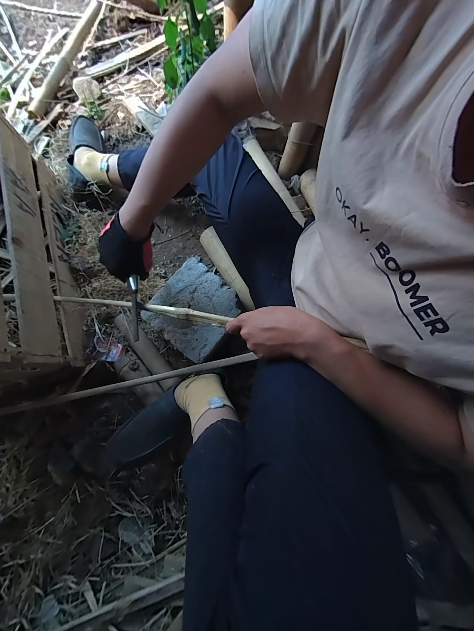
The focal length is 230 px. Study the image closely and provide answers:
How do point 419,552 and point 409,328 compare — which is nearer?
point 409,328

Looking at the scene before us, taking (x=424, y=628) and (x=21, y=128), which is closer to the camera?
(x=424, y=628)

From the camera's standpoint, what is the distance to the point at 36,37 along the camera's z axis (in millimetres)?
891

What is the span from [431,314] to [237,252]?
35.4 centimetres

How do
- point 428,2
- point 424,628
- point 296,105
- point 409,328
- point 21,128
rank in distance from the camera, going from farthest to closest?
point 21,128
point 424,628
point 296,105
point 409,328
point 428,2

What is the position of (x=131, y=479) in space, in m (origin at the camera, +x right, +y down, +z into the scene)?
(-0.255, 0.398, 0.551)

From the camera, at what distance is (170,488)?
1.718 feet

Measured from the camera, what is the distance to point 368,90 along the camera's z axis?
0.588 ft

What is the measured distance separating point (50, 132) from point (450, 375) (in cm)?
117.8

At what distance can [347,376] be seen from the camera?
0.294 metres

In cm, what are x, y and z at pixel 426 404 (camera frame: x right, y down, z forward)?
(22.6, 10.6, 27.1)

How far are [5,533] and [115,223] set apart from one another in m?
0.707

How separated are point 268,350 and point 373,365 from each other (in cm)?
13.4

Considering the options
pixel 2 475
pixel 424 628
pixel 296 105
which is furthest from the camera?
pixel 2 475

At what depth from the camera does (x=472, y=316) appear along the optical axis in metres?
0.177

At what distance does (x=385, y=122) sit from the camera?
0.184m

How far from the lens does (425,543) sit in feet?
1.615

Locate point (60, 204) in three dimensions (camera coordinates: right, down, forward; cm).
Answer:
(-49.8, -31.3, 64.2)

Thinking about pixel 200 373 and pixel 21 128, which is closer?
pixel 200 373

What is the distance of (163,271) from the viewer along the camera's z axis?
2.173 ft

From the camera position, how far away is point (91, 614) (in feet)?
1.445

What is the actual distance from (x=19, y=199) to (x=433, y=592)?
1171mm

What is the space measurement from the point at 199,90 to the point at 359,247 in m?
0.291
